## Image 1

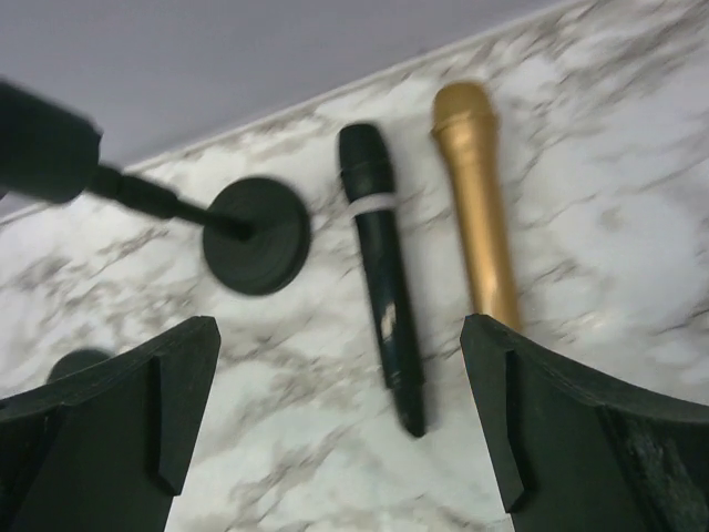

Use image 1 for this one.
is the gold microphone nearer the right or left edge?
Right
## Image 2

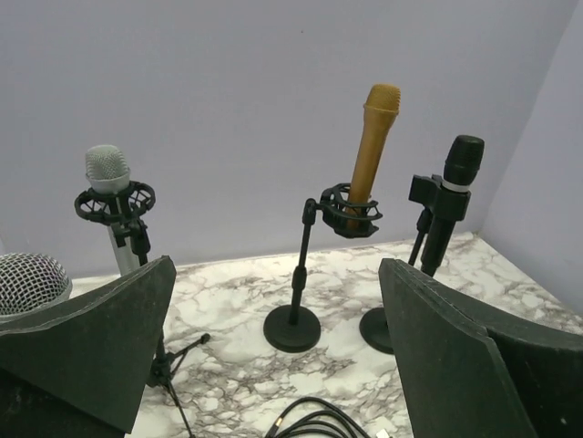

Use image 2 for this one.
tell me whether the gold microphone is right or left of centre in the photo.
Right
